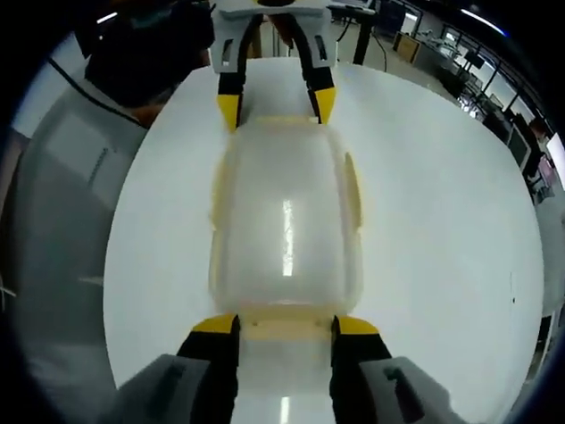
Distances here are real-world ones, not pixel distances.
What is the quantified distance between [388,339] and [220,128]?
0.867ft

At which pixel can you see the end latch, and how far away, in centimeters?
(286, 326), 10.9 centimeters

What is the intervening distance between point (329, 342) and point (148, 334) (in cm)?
15.1

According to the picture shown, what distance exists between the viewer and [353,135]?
0.612 ft

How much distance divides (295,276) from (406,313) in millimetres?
101

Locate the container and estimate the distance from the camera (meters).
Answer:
(284, 225), 0.144 meters

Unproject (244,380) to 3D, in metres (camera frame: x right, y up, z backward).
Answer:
(-0.029, -0.124, -0.095)

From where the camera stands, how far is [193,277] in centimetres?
12.8

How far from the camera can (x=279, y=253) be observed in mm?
135

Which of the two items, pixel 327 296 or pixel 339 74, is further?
pixel 339 74

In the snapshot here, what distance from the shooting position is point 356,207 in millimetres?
150

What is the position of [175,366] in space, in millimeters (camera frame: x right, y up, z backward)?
(-39, -55, -42)

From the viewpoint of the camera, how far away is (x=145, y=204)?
0.505ft

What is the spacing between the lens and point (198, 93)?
0.233 metres

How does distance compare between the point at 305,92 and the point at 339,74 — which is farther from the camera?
the point at 339,74

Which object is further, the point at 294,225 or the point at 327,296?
the point at 294,225

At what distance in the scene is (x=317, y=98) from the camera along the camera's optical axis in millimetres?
155

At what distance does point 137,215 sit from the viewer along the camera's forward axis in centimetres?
14.9

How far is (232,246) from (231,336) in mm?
72
